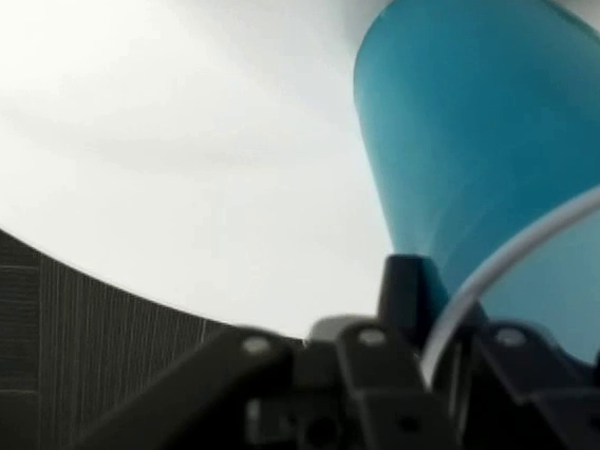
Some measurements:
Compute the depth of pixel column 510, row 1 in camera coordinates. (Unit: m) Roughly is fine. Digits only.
0.22
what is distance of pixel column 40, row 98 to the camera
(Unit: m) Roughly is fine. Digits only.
0.25
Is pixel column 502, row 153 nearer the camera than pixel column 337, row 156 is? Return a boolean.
true
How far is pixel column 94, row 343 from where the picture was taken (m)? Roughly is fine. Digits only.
1.28
